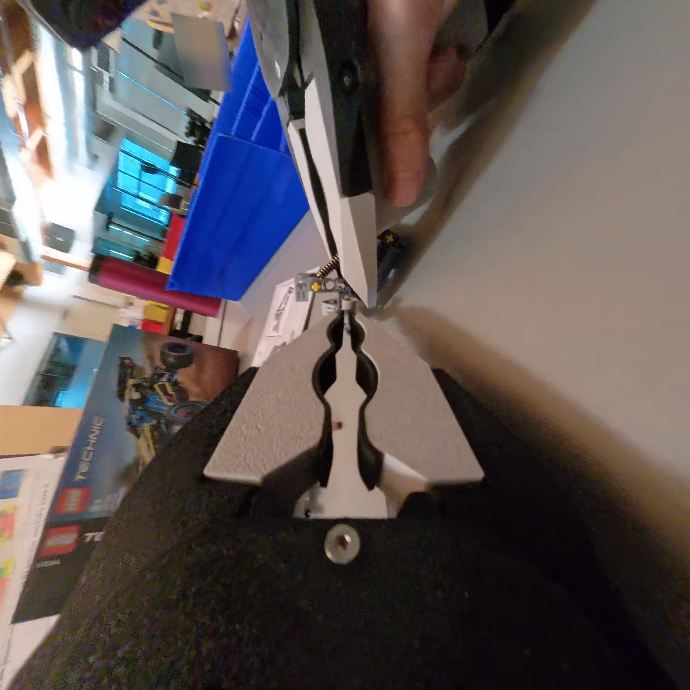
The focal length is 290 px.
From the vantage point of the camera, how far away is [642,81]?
95 mm

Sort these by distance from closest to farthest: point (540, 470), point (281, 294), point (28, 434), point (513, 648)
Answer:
point (513, 648)
point (540, 470)
point (281, 294)
point (28, 434)

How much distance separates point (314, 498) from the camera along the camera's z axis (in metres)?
0.185

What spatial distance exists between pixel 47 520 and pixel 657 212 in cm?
42.2

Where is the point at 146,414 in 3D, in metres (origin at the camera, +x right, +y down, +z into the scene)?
(-0.213, 0.075, 0.310)

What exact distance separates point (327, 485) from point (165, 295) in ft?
1.782

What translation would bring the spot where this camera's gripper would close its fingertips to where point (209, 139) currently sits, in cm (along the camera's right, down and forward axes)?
(-20.8, -30.2, 29.3)

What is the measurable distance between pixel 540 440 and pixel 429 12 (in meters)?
0.151

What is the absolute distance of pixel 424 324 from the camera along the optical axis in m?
0.145

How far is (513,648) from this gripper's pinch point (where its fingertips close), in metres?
0.128

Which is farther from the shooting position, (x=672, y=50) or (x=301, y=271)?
(x=301, y=271)

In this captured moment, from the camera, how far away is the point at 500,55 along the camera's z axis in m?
0.147

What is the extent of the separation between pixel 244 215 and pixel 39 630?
47.7 cm

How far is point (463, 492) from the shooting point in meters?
0.062

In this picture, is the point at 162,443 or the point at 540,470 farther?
the point at 162,443

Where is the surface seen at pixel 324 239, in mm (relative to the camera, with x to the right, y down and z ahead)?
(-12, -62, 171)

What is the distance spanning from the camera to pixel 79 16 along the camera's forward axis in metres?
0.100

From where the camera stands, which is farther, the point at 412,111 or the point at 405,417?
the point at 412,111

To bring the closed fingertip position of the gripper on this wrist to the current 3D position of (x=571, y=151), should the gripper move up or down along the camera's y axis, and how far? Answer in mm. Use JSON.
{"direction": "up", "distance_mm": 58}

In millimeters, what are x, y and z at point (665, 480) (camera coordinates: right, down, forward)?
(78, 33, 71)

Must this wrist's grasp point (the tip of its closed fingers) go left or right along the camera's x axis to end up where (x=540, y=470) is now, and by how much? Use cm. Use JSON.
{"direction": "right", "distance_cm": 4.5}

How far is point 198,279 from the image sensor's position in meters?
0.417

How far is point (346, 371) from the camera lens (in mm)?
190

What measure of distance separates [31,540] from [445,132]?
551 mm

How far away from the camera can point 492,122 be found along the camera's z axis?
0.141 m

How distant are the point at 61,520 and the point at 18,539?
150 mm

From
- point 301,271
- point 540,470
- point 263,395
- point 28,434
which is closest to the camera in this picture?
point 540,470
